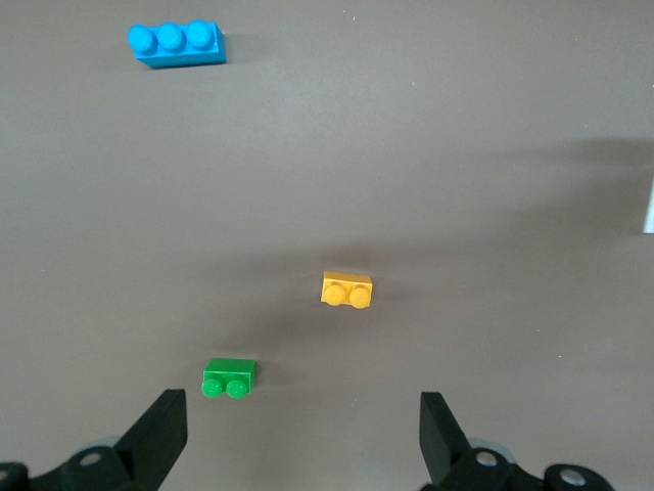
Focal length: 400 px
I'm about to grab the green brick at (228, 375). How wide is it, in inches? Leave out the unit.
2.6
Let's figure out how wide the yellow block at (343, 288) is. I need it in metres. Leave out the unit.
0.039
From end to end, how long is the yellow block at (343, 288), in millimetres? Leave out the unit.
59
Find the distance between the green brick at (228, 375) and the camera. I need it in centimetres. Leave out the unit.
51.8
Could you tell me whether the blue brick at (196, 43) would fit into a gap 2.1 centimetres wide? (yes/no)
No.
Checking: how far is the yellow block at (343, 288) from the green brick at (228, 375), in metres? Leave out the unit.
0.192
